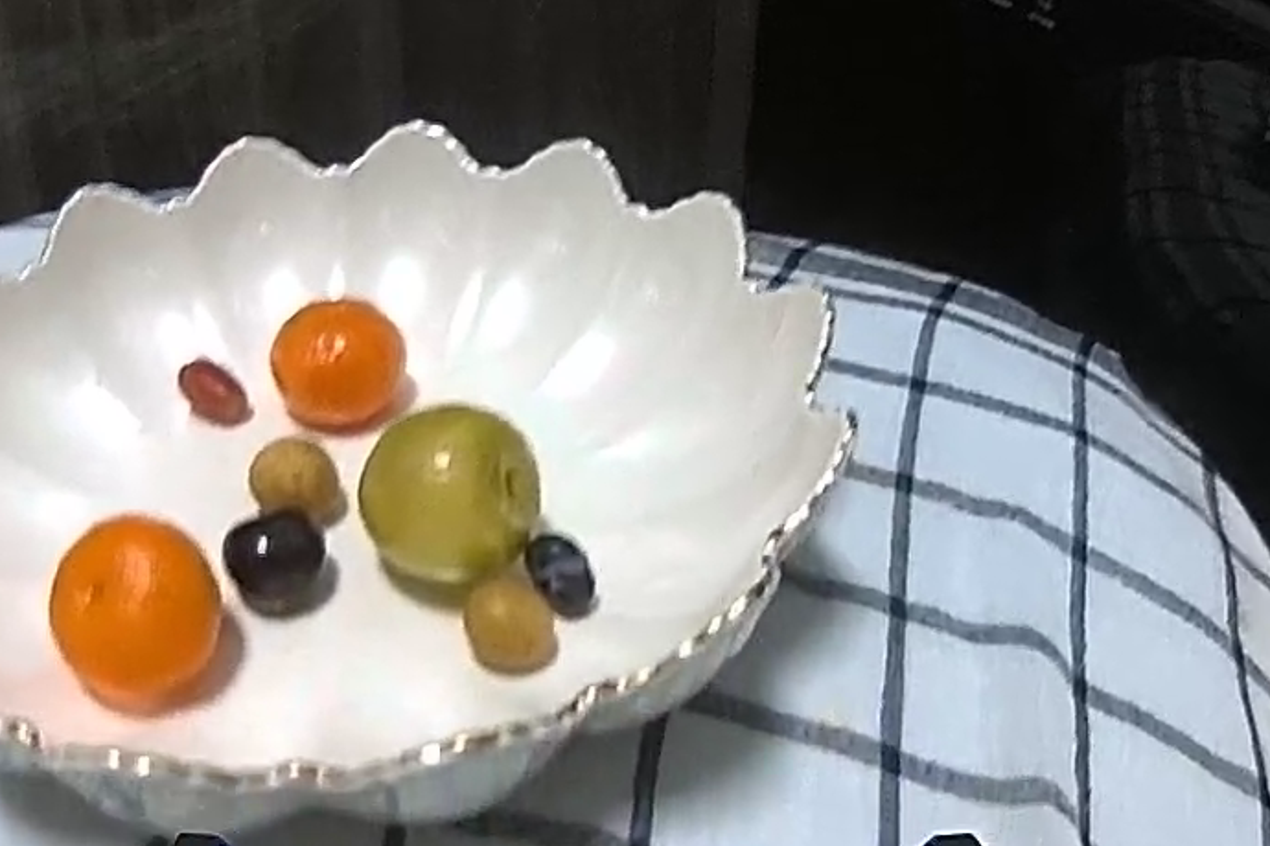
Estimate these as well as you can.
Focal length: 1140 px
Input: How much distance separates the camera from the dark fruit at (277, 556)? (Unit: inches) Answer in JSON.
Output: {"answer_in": 11.5}
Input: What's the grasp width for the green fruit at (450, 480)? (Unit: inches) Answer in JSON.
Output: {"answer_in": 1.9}
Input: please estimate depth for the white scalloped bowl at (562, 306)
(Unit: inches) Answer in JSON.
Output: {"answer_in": 15.0}
